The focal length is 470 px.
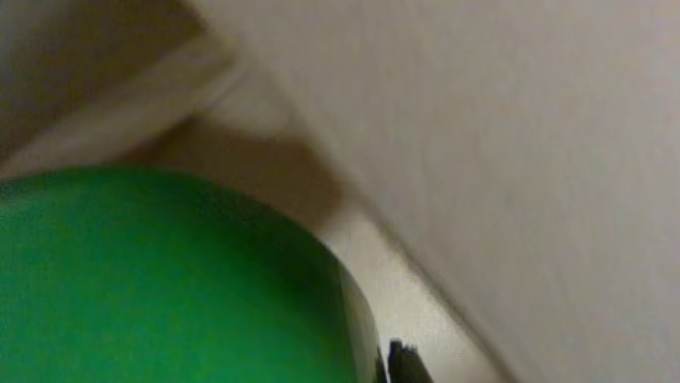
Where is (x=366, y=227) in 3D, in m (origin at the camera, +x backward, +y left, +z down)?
(-0.147, -0.009, 0.012)

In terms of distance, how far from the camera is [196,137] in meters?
0.148

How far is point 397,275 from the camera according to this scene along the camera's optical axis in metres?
0.148

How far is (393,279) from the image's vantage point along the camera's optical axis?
0.488ft

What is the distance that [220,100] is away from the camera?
0.144 m

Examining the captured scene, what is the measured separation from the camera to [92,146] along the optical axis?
154 millimetres

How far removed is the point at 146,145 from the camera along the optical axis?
152mm

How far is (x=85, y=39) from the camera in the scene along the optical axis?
144 mm

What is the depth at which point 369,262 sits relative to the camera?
0.487ft

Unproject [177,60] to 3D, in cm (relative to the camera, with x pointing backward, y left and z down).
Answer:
(-14.4, 4.9, -3.9)

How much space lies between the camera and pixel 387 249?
0.147 m

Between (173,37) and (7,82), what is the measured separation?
5.3 centimetres

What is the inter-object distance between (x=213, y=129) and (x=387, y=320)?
0.270 feet

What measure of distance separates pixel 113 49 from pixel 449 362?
0.145 metres

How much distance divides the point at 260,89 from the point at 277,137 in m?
0.015

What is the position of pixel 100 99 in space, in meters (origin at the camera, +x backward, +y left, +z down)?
(-0.149, 0.074, -0.029)

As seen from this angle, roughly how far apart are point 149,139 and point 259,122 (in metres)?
0.037
